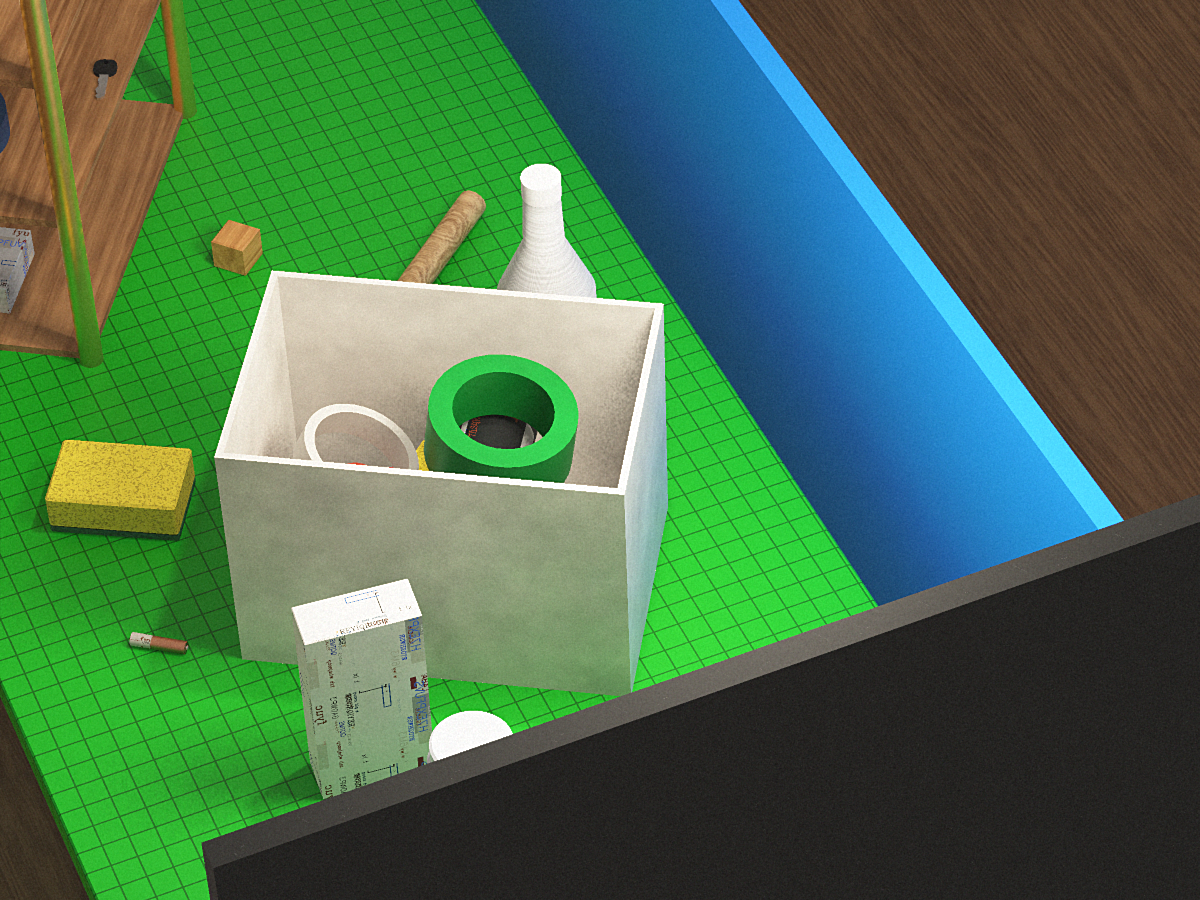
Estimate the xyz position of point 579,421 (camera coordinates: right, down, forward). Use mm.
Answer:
(-16, -22, 3073)

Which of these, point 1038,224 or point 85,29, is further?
point 1038,224

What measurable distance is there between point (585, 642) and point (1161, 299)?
162.4 cm

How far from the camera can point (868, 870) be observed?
2.47 m

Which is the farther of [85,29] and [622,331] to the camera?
[85,29]

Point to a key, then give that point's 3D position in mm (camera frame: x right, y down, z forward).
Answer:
[103,74], at (-410, -310, 3284)

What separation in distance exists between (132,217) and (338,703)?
67.4 centimetres

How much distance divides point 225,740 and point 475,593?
0.22m

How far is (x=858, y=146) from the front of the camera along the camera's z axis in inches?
181.76

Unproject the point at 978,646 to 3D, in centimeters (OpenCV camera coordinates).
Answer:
(22.5, 11.7, 236.3)

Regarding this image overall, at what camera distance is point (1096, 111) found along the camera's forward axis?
15.251ft

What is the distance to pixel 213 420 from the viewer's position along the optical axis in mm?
3216

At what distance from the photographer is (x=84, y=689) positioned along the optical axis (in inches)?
118.75

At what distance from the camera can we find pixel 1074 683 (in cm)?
242.9

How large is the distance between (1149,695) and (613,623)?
0.57m

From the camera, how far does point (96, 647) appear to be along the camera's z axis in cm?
304.6

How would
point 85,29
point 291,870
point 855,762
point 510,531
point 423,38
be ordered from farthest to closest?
point 423,38
point 85,29
point 510,531
point 855,762
point 291,870

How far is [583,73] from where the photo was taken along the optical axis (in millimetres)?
3597

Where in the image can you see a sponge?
[120,490]
